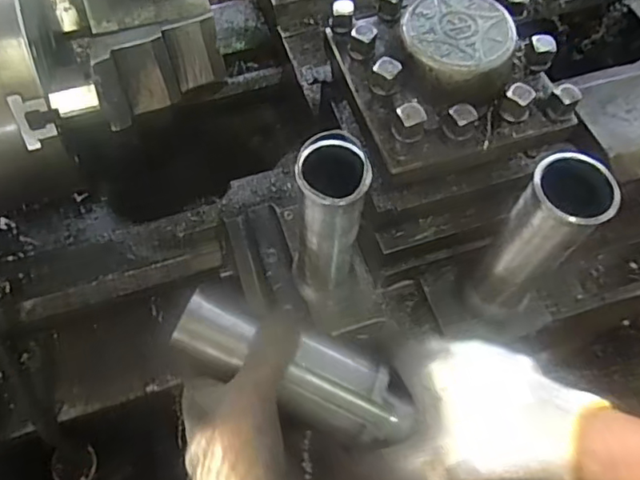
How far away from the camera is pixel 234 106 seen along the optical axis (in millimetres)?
728

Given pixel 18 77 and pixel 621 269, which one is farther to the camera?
pixel 621 269

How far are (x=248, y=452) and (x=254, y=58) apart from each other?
19.55 inches

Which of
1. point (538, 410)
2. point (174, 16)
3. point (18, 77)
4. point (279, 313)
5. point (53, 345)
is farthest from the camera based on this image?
point (53, 345)

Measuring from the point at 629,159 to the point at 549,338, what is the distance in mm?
880

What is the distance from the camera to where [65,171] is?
45.6 centimetres

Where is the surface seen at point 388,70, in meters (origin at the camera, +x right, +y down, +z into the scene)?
(0.047, -0.119, 0.386)

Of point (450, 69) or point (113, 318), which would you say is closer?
point (450, 69)

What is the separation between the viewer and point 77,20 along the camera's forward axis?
1.560 feet

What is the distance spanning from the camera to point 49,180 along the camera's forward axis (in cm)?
45.2

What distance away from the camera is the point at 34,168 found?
17.01 inches

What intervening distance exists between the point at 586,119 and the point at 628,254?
0.478 ft

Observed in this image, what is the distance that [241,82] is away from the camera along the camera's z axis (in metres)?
0.680

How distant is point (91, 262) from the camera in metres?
0.565

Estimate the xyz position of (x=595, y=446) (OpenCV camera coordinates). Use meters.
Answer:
(0.147, 0.110, 0.330)

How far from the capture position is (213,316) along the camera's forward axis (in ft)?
1.303

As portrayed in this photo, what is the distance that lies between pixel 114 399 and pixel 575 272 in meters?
0.480

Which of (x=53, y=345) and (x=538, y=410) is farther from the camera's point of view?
(x=53, y=345)

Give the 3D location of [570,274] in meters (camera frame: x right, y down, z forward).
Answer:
(0.234, 0.029, 0.557)

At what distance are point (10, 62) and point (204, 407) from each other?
0.279 metres

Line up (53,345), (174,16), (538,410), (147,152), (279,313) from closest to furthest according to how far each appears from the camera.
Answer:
(538,410)
(174,16)
(279,313)
(53,345)
(147,152)

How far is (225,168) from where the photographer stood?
2.483 feet

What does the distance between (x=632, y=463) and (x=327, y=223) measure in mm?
231
